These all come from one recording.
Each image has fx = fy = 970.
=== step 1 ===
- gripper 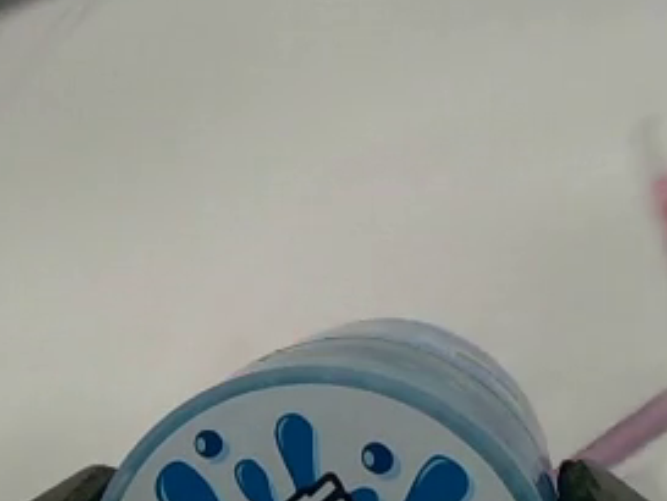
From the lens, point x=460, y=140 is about 47 centimetres away.
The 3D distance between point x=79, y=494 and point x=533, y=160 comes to 34 centimetres.
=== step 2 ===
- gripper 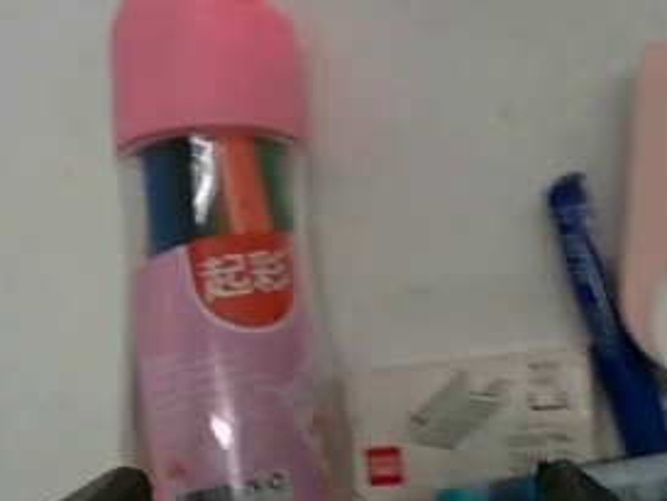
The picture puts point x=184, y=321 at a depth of 20 centimetres.
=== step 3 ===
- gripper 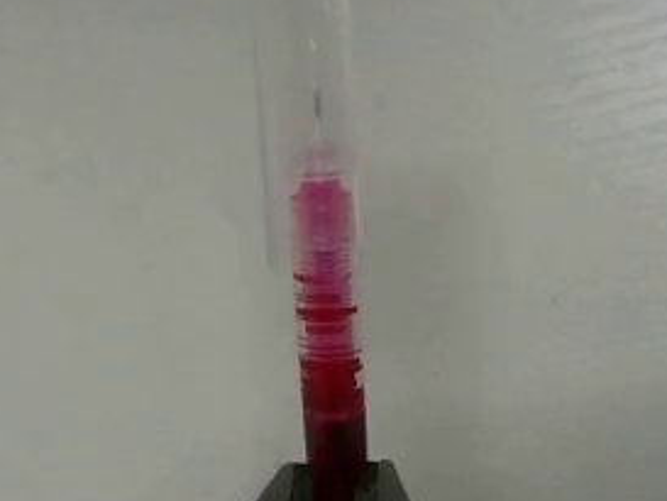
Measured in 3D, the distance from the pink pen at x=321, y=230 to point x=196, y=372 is 12 centimetres.
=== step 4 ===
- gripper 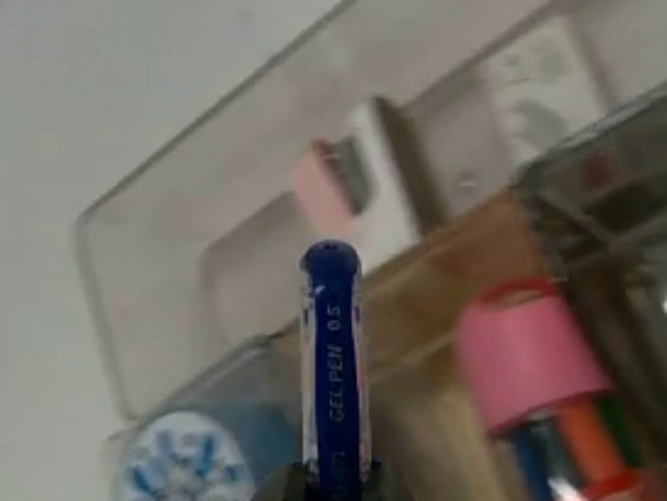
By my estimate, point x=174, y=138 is 39 centimetres from the camera.
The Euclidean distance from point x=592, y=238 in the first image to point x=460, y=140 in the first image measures 9 centimetres.
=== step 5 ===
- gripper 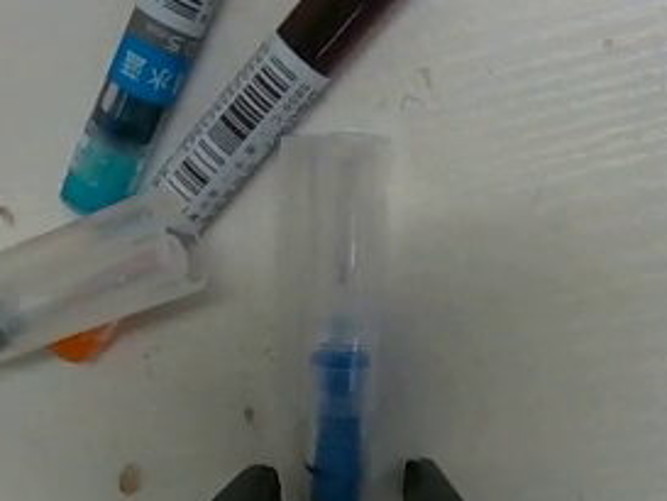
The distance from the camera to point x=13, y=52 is 15 centimetres.
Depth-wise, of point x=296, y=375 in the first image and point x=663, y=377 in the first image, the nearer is point x=296, y=375 in the first image.
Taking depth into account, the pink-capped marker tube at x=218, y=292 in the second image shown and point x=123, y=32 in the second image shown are 6 centimetres apart.
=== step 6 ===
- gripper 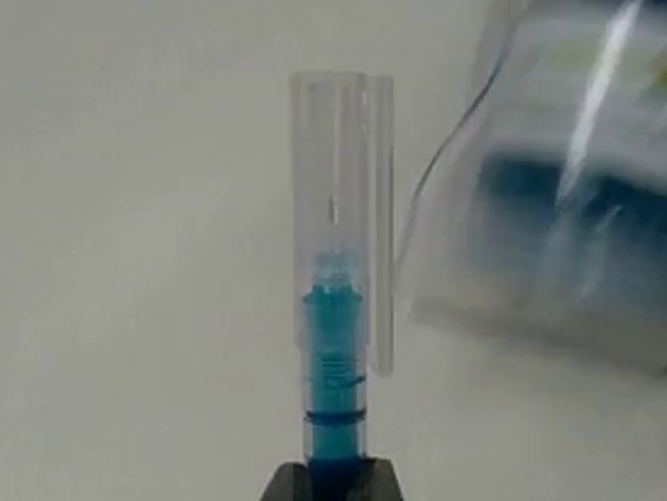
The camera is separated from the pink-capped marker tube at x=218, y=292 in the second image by 20 centimetres.
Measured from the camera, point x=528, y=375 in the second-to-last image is 14 centimetres away.
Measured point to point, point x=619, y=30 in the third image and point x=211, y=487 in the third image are 15 centimetres apart.
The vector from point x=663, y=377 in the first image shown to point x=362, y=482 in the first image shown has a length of 28 centimetres.
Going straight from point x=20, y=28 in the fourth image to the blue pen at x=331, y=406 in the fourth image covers 41 centimetres.
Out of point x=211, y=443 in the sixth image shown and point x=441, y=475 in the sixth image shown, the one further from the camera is point x=211, y=443 in the sixth image shown.
